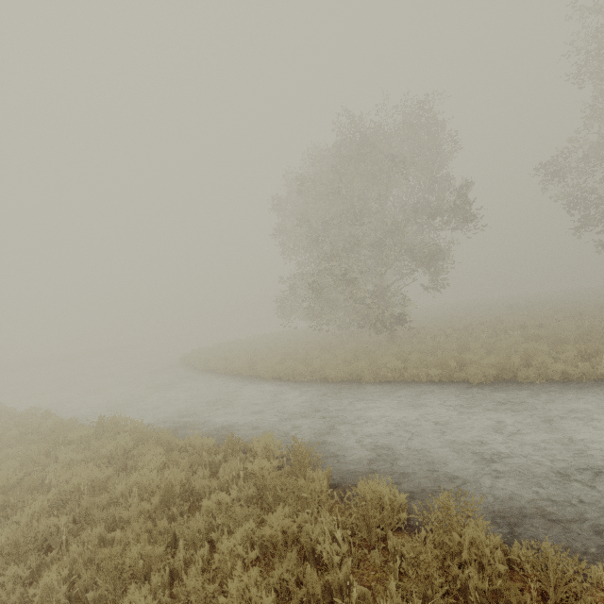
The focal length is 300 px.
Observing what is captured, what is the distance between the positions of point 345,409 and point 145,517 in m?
6.11

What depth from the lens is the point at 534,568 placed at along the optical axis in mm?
3371

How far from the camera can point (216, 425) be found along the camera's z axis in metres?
9.62

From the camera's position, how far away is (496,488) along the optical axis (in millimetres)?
4941

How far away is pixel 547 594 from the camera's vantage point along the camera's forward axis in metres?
3.08

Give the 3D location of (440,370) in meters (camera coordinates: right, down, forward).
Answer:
(4.89, 2.42, 10.67)

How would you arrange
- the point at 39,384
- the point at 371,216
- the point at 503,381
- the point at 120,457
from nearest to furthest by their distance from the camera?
1. the point at 120,457
2. the point at 503,381
3. the point at 371,216
4. the point at 39,384

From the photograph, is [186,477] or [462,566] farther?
[186,477]

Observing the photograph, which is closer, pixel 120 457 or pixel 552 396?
pixel 120 457

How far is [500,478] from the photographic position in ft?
17.0

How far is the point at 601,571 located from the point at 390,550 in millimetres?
2138

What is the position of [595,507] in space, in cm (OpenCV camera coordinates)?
(418, 292, 430)

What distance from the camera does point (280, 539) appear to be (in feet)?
12.5

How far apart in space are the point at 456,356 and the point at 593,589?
874 cm

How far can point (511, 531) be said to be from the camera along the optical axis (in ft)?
13.2

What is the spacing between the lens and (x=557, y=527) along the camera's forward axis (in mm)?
3998

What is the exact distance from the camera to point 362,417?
8656 mm

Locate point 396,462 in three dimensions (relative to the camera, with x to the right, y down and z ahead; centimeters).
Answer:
(190, 322, 605)

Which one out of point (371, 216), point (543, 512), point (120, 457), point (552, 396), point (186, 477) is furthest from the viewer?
point (371, 216)

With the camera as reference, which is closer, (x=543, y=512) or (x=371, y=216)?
(x=543, y=512)

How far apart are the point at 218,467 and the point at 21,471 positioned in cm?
441
